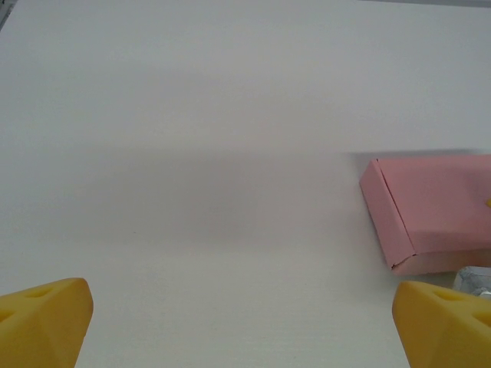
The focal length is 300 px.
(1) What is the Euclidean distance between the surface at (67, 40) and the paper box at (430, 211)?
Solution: Approx. 46.9 centimeters.
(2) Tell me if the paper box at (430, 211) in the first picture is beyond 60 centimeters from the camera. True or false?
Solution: False.
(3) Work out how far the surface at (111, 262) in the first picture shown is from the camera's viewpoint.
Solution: Approx. 28.0 centimeters.
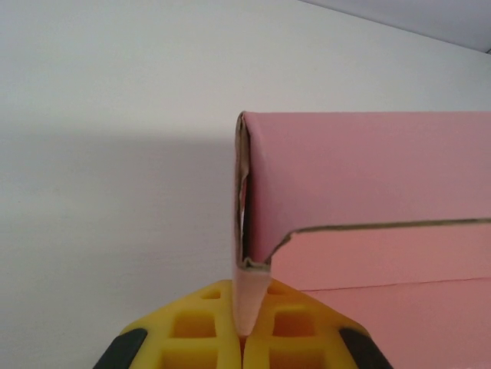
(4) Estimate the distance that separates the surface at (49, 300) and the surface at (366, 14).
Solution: Approx. 64.6 centimeters.
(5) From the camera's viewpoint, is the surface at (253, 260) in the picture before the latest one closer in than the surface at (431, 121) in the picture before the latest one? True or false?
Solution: True.
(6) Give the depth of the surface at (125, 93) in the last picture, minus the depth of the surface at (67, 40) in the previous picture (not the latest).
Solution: -13.8 centimeters.
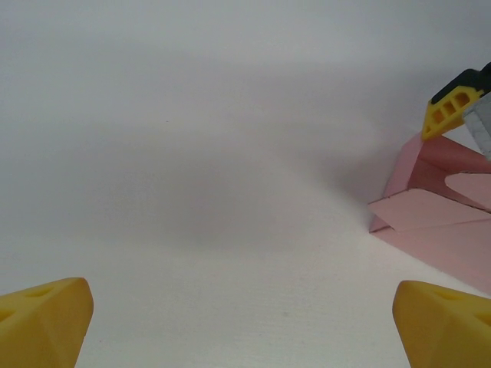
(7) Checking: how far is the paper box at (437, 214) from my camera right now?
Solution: Approx. 21.6 centimeters.
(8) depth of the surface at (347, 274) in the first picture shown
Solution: Approx. 29.1 centimeters.
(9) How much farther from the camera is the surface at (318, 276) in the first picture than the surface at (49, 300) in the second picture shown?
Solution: 12.6 centimeters.
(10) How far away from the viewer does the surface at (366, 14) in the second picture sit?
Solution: Approx. 56.0 centimeters.
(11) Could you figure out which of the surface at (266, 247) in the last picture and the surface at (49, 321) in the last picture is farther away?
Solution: The surface at (266, 247) in the last picture.
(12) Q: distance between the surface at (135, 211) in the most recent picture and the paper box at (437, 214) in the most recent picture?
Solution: Approx. 23.8 centimeters.
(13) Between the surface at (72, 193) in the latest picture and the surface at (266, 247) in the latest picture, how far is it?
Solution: Approx. 17.5 centimeters.
